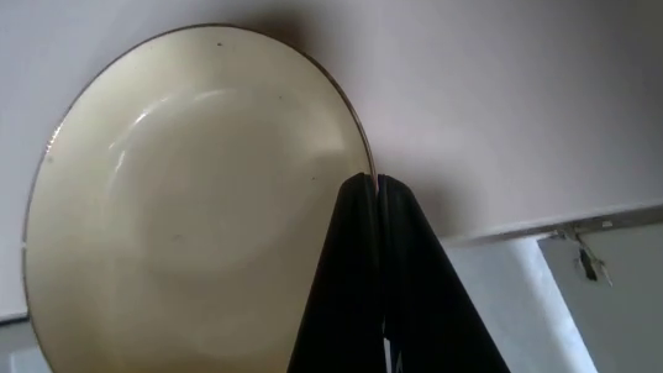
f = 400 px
1. From where the camera is, is the point at (x=142, y=176) the more distant one compared to the point at (x=641, y=360)?
no
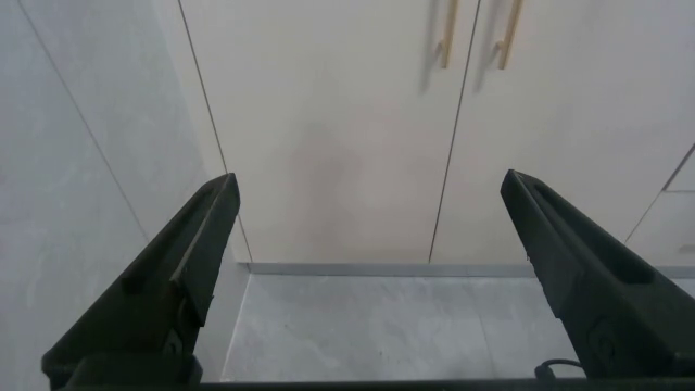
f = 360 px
2. From where the camera is, is the point at (x=106, y=76) the more distant one compared to the point at (x=314, y=325)?
no
